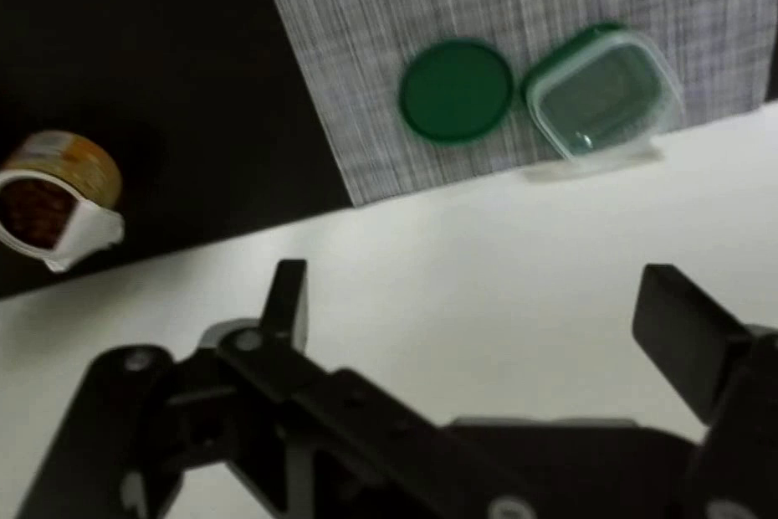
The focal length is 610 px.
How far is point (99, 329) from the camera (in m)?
0.54
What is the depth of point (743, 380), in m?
0.10
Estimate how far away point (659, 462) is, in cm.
8.7
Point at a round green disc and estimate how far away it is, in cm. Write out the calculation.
Position in the image: (456, 90)
Opposite edges: (404, 117), (508, 65)
Apparent size = sqrt((508 - 404)**2 + (117 - 65)**2) = 116 px
Actual size ~ 8.5 cm
Distance = focal length * actual size / apparent size = 610 * 8.5 / 116 = 44.7 cm
